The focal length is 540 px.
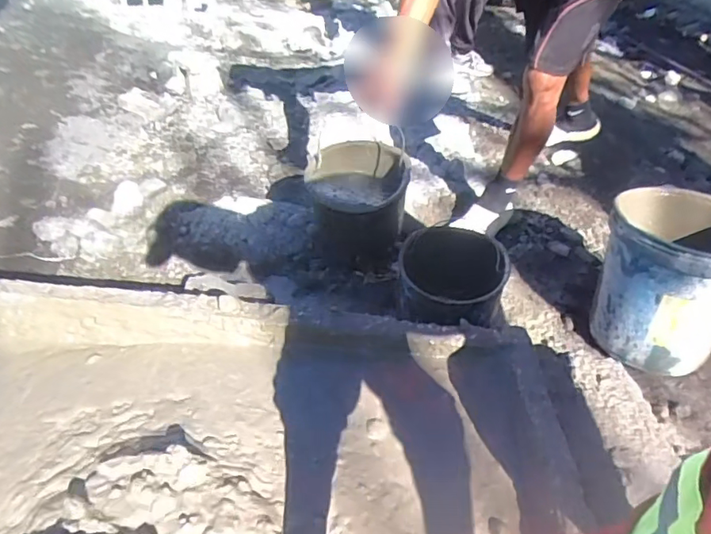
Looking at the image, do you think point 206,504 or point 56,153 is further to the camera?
point 56,153

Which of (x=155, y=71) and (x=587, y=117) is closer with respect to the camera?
(x=587, y=117)

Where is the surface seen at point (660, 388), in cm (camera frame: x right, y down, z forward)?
(69.3, 27.5, 119.4)

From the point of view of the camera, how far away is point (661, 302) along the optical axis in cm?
108.2

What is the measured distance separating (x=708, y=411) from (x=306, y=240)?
1030 millimetres

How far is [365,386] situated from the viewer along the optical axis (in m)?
0.894

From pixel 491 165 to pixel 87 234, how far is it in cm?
141.0

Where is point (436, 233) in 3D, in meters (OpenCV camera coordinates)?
(0.190, -0.078, 1.260)

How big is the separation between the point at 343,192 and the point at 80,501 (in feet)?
2.420

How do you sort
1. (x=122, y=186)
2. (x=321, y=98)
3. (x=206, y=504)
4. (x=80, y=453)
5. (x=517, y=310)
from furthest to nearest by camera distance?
(x=321, y=98) → (x=122, y=186) → (x=517, y=310) → (x=80, y=453) → (x=206, y=504)

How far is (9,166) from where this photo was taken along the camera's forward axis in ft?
5.485

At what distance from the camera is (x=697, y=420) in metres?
1.119

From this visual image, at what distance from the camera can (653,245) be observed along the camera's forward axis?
3.429ft

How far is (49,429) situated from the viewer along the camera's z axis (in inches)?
31.33

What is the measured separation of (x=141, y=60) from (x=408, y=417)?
239.2cm

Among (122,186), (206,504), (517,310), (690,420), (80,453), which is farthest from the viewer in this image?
(122,186)

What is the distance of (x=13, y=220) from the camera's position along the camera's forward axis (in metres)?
1.452

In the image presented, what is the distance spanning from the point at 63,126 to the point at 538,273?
5.422 feet

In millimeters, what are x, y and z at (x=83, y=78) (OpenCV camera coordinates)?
(-1103, -764, 2264)

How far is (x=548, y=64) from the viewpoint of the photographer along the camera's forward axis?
1.293 metres

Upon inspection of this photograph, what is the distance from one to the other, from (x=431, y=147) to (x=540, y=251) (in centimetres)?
71.9

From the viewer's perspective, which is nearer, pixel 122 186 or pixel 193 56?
pixel 122 186

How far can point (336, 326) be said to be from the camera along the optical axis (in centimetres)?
93.1
